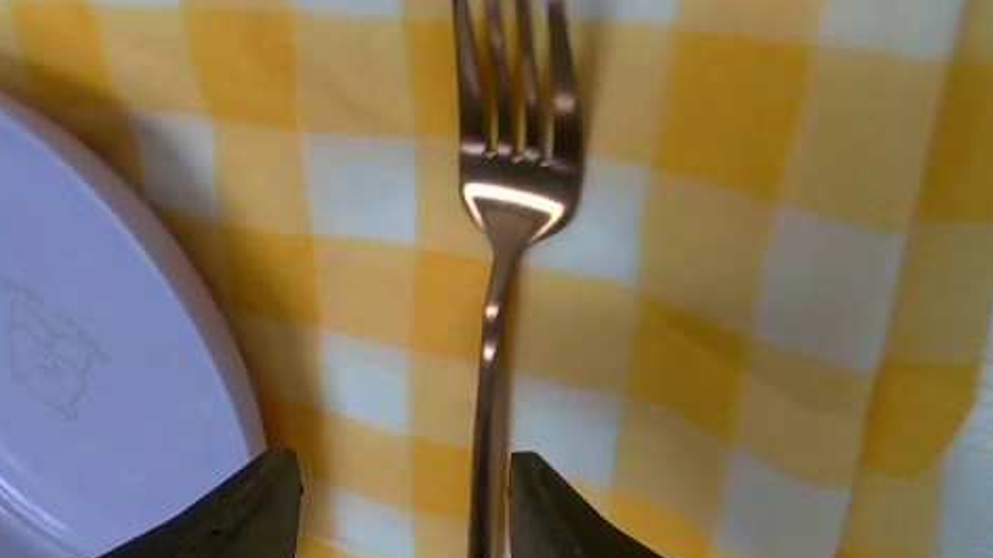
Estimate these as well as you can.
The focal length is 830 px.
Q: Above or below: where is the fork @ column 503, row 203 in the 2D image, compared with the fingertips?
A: Above.
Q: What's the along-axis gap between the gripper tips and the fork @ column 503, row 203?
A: 5.3 cm.
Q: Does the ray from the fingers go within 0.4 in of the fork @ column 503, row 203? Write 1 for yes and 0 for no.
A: 0
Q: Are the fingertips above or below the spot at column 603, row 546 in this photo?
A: Above.
